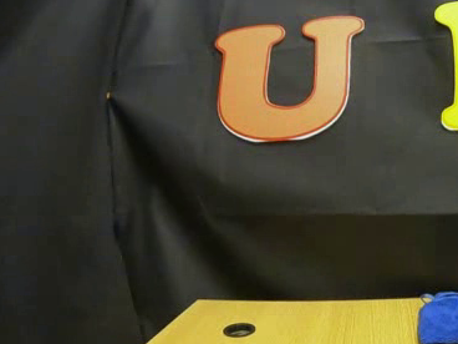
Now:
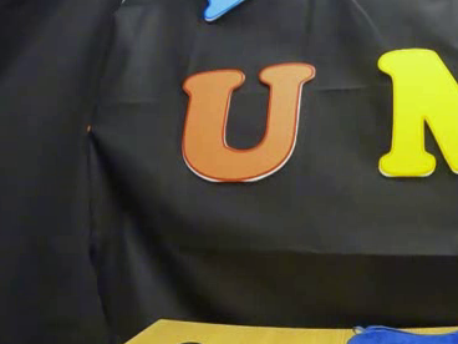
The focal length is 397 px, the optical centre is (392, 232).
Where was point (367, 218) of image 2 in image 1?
[429, 175]
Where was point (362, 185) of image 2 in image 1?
[423, 140]
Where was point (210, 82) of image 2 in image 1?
[246, 38]
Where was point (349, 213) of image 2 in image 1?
[412, 171]
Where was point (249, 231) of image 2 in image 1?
[300, 194]
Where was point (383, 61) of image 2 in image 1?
[440, 12]
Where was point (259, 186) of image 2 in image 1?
[308, 144]
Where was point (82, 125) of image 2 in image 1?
[101, 91]
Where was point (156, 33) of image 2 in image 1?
out of view
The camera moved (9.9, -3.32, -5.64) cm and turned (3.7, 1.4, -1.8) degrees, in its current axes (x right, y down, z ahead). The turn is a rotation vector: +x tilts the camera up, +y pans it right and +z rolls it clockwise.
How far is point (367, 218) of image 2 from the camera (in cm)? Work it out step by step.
In image 1: (429, 175)
Lens distortion: too large to triangulate
Depth ~ 71.7 cm
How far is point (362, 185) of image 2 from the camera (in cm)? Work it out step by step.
In image 1: (423, 140)
Lens distortion: too large to triangulate
Depth ~ 72.0 cm
